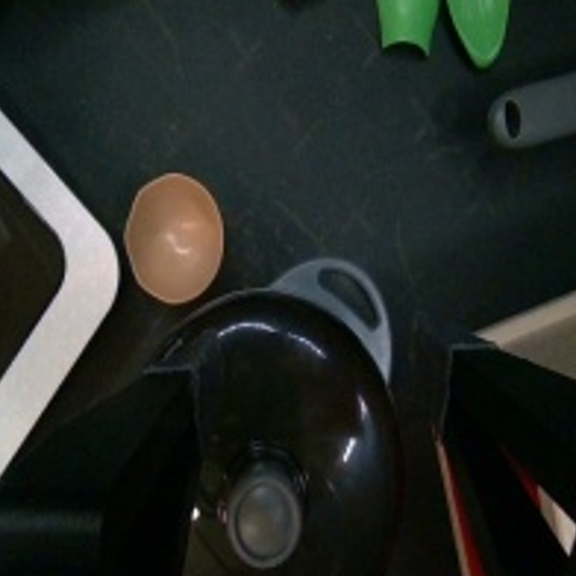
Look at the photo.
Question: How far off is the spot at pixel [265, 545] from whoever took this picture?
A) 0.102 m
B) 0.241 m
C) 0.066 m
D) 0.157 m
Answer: D)

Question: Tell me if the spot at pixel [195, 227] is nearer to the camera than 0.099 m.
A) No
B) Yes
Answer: A)

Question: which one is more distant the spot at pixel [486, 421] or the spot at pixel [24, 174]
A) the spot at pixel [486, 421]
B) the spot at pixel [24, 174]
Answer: B)

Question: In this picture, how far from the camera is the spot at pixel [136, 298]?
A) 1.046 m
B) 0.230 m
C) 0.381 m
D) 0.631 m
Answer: B)

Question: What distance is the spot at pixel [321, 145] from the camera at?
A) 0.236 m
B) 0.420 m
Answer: A)

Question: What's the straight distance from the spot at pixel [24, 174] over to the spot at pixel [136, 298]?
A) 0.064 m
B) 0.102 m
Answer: A)

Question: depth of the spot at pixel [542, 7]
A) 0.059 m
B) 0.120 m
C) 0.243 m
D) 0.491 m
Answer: C)

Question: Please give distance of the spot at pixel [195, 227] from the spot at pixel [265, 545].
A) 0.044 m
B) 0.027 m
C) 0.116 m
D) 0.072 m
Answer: C)

